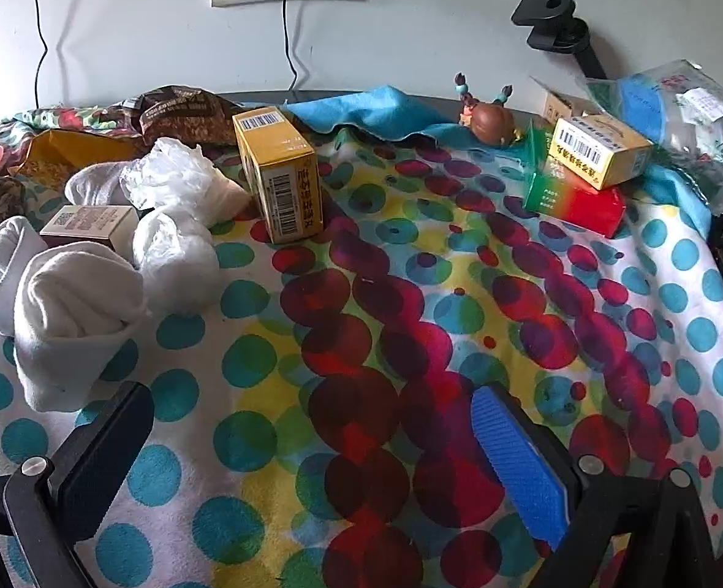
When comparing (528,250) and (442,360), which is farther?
(528,250)

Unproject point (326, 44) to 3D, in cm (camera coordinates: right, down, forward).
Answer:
(-3.3, -29.2, 37.3)

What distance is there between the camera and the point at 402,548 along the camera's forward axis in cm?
10.2

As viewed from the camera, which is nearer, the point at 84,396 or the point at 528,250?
the point at 84,396

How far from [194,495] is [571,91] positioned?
0.547 m

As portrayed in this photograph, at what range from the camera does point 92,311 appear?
0.105 meters

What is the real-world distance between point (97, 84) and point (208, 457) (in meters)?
0.549

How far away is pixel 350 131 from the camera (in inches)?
11.12

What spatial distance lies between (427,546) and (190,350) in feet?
0.403

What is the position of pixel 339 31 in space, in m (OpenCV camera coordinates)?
(-0.016, -0.302, 0.361)

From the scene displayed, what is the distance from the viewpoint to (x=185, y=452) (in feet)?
0.390

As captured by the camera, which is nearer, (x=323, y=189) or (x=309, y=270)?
(x=309, y=270)

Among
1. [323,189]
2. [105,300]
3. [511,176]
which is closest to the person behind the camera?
[105,300]

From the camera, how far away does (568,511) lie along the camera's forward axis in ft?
0.192

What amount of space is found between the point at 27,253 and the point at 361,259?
17.8cm

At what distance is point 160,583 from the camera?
0.274ft

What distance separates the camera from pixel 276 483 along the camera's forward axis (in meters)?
0.116

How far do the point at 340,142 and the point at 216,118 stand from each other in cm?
9.7

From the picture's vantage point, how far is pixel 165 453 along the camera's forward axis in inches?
4.62

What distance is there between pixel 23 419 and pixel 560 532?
19.7 cm

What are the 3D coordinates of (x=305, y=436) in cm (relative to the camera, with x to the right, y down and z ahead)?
(-1.9, 5.2, 12.8)

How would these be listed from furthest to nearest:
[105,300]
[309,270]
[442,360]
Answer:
[309,270] > [442,360] > [105,300]

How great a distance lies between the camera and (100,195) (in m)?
0.184
